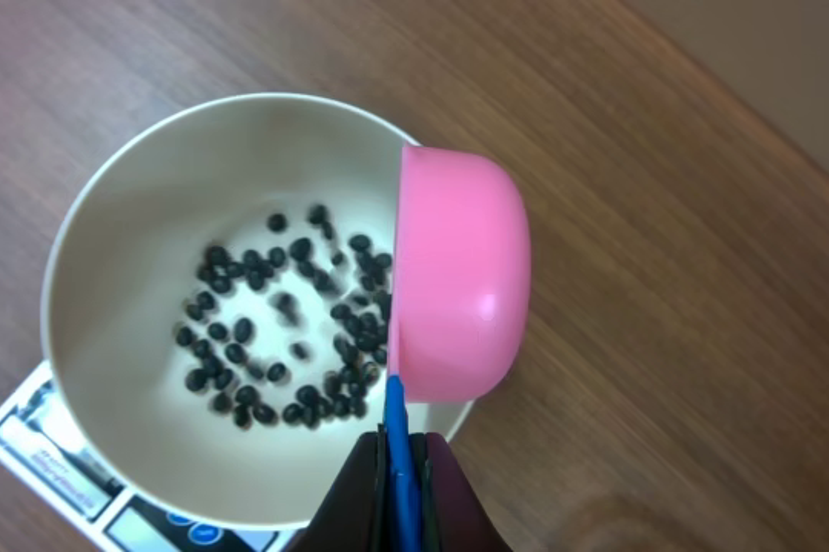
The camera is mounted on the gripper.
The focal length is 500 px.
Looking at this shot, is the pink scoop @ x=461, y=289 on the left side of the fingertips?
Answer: No.
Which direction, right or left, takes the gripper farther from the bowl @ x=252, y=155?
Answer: Right.
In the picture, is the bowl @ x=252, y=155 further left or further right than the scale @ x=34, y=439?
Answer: Right.
